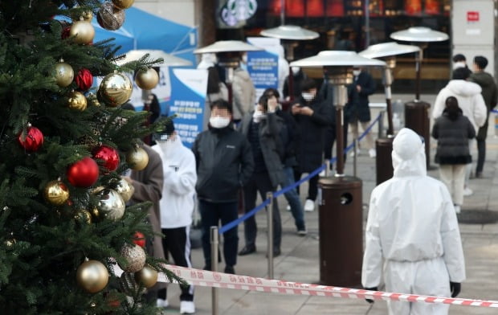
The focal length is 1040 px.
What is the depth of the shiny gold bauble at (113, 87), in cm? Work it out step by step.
Endpoints: (97, 90), (132, 90)
Actual size ~ 14.4 cm
Size in pixels = 132 - 97 = 35 px
Depth = focal length * actual size / size in pixels = 1040 * 14.4 / 35 = 427.9 cm
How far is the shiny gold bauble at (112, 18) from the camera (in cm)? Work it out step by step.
Endpoints: (98, 9), (122, 25)
Actual size ~ 12.4 cm
Size in pixels = sqrt((122 - 98)**2 + (25 - 9)**2) = 29 px
Depth = focal length * actual size / size in pixels = 1040 * 12.4 / 29 = 444.7 cm
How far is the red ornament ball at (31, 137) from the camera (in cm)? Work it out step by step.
Endpoints: (31, 125), (31, 152)
Actual size ~ 9.9 cm
Size in pixels = 152 - 125 = 27 px
Depth = focal length * actual size / size in pixels = 1040 * 9.9 / 27 = 381.3 cm
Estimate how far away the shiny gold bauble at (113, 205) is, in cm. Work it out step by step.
Endpoints: (111, 189), (111, 220)
Actual size ~ 12.9 cm
Size in pixels = 220 - 189 = 31 px
Depth = focal length * actual size / size in pixels = 1040 * 12.9 / 31 = 432.8 cm
